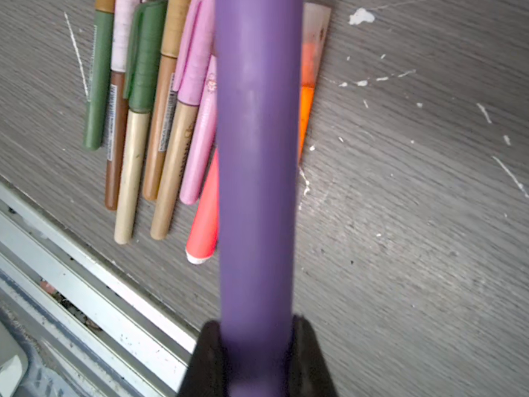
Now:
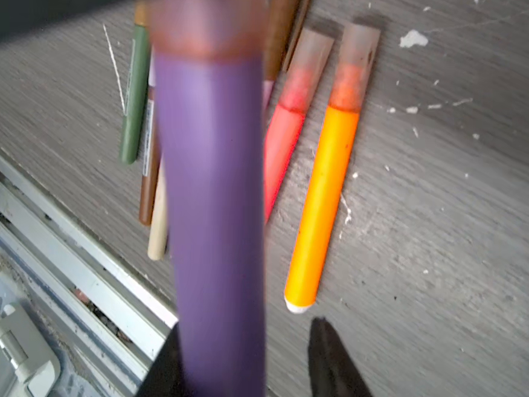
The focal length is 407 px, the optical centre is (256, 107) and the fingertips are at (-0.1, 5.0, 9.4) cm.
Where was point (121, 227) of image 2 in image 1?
[87, 215]
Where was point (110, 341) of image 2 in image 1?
[79, 330]
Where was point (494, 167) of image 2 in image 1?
[436, 133]
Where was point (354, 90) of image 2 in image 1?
[307, 66]
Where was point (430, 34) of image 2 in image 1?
[376, 11]
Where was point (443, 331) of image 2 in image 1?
[396, 290]
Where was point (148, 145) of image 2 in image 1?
[112, 129]
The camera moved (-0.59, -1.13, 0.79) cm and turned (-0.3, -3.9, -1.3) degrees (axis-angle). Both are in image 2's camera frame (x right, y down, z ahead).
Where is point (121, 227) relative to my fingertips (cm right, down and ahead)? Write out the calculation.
Same point in image 1: (87, 215)
Lens distortion: small
Corrected for the turn = (87, 215) rotated by (0.3, 3.9, 1.3) degrees = (117, 207)
Parallax in y = 207 − 227 = -20 px
Pixels from centre = 207 − 107 = 100 px
Depth = (focal length × move down − pixels from centre × move ahead) ÷ parallax = (407 × (-1.13) − 100 × 0.79) ÷ (-20) = (-459.91 − 79) ÷ (-20) = -538.91 ÷ (-20) = 26.9 cm
Right of the camera ≈ -8.9 cm
Down from the camera ≈ 7.4 cm
Offset = (right, down, depth) − fingertips = (-8.9, 7.4, 26.9) − (-0.1, 5.0, 9.4) = (-8.8, 2.4, 17.5) cm
Between the fingers? no
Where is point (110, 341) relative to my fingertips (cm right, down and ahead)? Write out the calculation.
Same point in image 1: (79, 330)
Lens distortion: small
Corrected for the turn = (79, 330) rotated by (0.3, 3.9, 1.3) degrees = (107, 318)
Parallax in y = 318 − 341 = -23 px
Pixels from centre = 318 − 107 = 211 px
Depth = (focal length × move down − pixels from centre × move ahead) ÷ parallax = (407 × (-1.13) − 211 × 0.79) ÷ (-23) = (-459.91 − 166.69) ÷ (-23) = -626.6 ÷ (-23) = 27.2 cm
Right of the camera ≈ -9.7 cm
Down from the camera ≈ 14.6 cm
Offset = (right, down, depth) − fingertips = (-9.7, 14.6, 27.2) − (-0.1, 5.0, 9.4) = (-9.6, 9.6, 17.8) cm
Between the fingers? no
